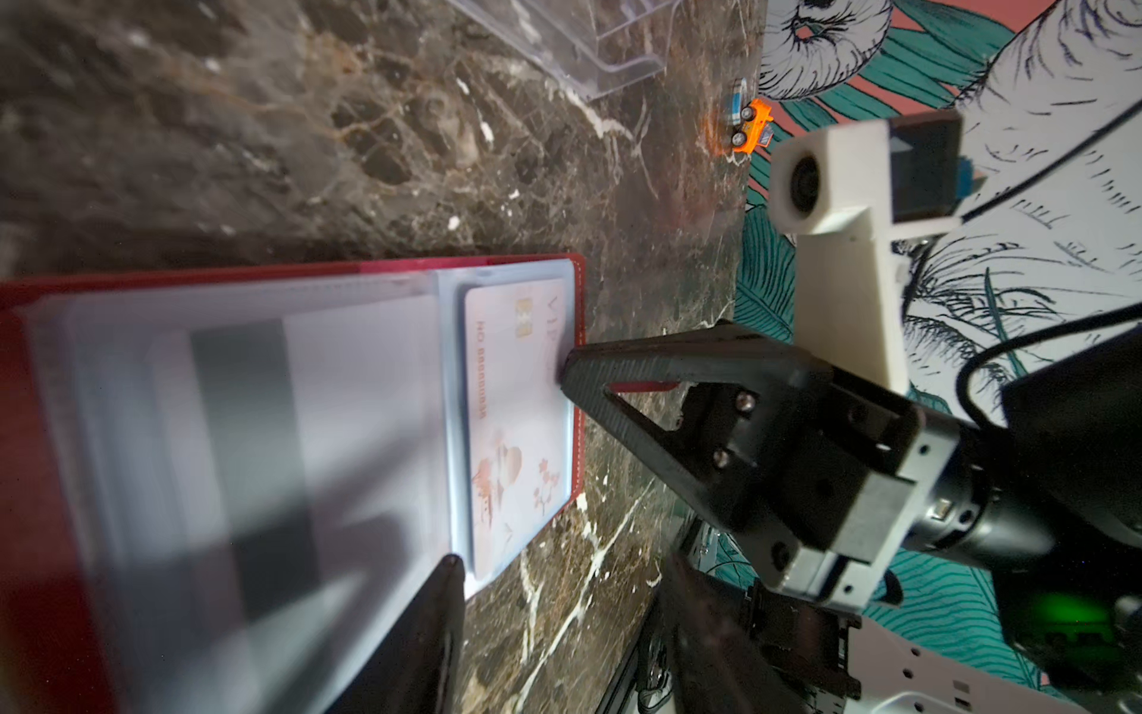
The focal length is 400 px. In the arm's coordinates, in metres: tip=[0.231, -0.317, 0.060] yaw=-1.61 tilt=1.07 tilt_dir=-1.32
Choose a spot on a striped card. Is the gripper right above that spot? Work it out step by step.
Striped card: pixel (240, 433)
Spot straight below the gripper: (451, 524)
Offset right in the image: about -0.045 m
Offset up in the image: about 0.042 m
Image right, in the arm's axes = (cos(yaw), sin(yaw)) = (cos(-1.61), sin(-1.61)) = (-0.039, -0.999)
Image up, in the arm's axes = (-sin(yaw), cos(yaw)) = (0.999, -0.039)
Move = offset right * image right + offset up * image up = -0.045 * (-0.039, -0.999) + 0.042 * (0.999, -0.039) = (0.044, 0.043) m
Goal = tip + move = (0.231, -0.317) + (0.044, 0.043) = (0.275, -0.274) m
Distance to move = sqrt(0.044^2 + 0.043^2) = 0.062 m
Lined up (within 0.02 m)? 0.062 >= 0.02, so no
